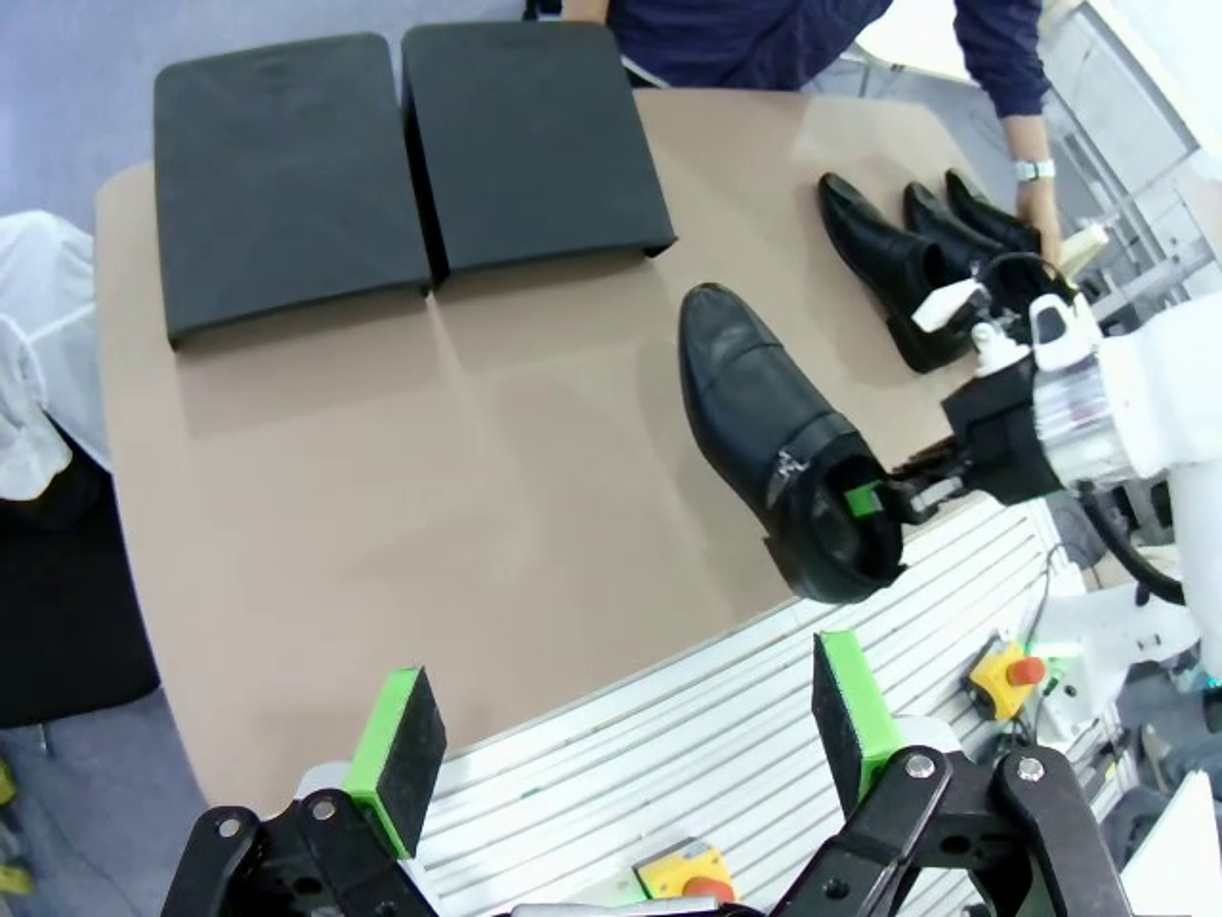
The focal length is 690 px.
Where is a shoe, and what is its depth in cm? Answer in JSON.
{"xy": [770, 434], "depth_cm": 49.3}
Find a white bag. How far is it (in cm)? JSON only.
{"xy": [48, 319], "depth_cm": 63.0}
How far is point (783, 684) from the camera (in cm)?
72.4
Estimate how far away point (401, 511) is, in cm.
51.6
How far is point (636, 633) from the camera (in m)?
0.546
